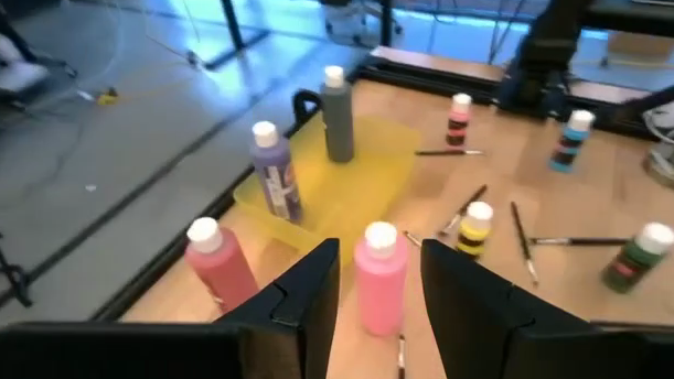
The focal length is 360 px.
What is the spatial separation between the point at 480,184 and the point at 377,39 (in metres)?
2.747

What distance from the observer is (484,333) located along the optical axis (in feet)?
0.215

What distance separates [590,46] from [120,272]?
336.7cm

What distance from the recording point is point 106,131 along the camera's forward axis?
2316mm

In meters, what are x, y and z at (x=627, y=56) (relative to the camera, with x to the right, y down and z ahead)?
(2.085, -0.955, 2.488)

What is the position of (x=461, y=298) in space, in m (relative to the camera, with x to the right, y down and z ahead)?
(0.026, 0.023, 0.075)

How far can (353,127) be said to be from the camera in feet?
1.965

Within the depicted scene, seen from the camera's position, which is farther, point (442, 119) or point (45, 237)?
point (45, 237)

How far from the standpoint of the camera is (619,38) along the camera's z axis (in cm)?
243.9

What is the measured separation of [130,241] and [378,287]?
65.09 inches

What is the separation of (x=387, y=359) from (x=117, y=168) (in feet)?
6.995

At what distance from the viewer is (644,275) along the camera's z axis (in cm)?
39.4

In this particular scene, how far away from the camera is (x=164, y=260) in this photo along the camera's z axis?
49.4 centimetres

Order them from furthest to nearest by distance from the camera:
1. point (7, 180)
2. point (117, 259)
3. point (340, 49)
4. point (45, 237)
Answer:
point (340, 49)
point (7, 180)
point (45, 237)
point (117, 259)

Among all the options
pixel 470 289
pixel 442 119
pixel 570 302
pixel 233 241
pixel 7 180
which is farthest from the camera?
pixel 7 180

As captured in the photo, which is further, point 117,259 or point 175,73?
point 175,73

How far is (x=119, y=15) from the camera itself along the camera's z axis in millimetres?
3873

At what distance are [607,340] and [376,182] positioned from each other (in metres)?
0.553

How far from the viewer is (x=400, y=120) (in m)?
0.708

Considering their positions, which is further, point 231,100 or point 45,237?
point 231,100

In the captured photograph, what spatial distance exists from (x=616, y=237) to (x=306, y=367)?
57.1cm

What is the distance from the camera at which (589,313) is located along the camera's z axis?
15.98 inches

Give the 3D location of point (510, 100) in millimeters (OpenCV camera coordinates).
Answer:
(338, -173, 685)
